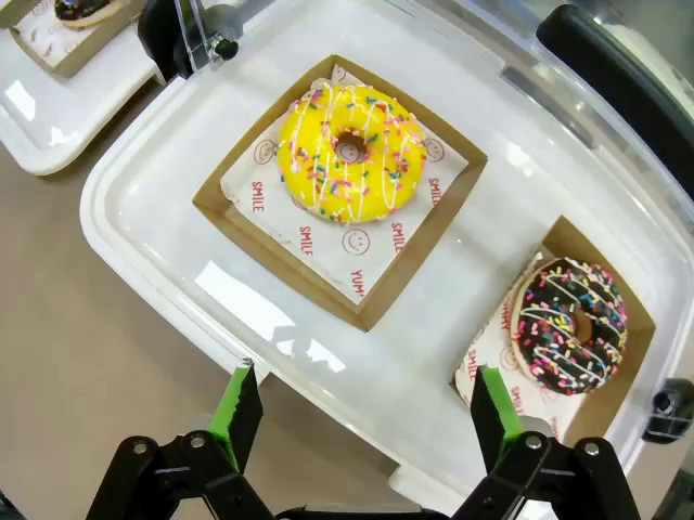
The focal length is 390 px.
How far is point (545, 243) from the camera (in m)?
0.244
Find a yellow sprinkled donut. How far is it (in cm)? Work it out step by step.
Position in the image: (358, 186)
Opposite edges: (285, 122), (416, 185)
Apparent span = √((416 − 285)² + (185 − 122)²) = 145 px
Real span ≈ 9.0 cm
Distance = focal length × real span / apparent span = 390 × 9.0 / 145 = 24.2 cm
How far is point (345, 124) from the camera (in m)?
0.234
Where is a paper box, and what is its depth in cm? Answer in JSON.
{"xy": [583, 416], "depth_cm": 24.5}
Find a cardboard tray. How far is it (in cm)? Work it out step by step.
Position in the image: (364, 313)
Opposite edges: (258, 121), (431, 251)
Apparent span = √((431 − 258)² + (251 − 121)²) = 216 px
Real span ≈ 13.5 cm
Distance = focal length × real span / apparent span = 390 × 13.5 / 216 = 24.4 cm
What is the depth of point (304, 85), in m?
0.237
